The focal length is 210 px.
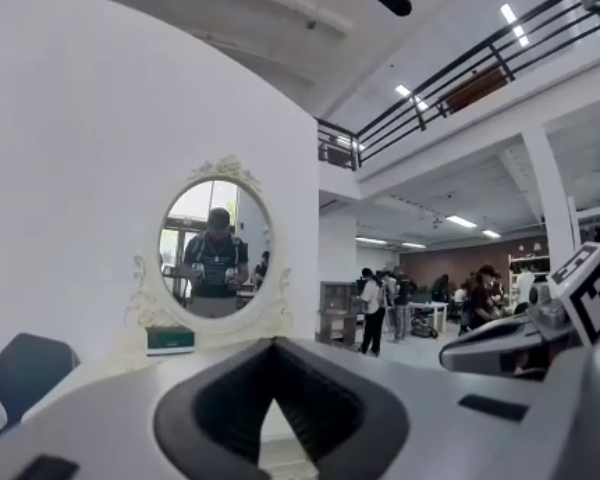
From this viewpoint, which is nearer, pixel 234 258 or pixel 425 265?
pixel 234 258

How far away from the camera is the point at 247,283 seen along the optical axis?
0.793 meters

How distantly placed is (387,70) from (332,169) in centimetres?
293.6

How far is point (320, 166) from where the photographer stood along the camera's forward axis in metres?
2.776

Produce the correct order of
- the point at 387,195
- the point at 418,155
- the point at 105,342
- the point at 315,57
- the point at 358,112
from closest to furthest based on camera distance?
the point at 105,342 → the point at 418,155 → the point at 387,195 → the point at 315,57 → the point at 358,112

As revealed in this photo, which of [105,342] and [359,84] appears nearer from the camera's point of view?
[105,342]

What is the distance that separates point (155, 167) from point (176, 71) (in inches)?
21.43

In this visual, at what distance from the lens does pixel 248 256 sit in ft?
2.663

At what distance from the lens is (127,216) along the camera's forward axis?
1.962 ft

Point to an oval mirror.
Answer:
(216, 249)

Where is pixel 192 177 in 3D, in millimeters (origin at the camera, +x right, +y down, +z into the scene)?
(-410, -246, 726)

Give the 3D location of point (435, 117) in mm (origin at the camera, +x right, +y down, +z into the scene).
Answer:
(1717, -1498, 2223)

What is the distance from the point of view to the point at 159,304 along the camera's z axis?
618mm

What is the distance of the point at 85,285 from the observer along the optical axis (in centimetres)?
50.0

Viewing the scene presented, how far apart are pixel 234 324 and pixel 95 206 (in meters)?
0.691

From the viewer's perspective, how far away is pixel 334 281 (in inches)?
141.02

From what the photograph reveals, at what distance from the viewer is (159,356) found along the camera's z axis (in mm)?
509

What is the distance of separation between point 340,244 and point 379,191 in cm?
140.8
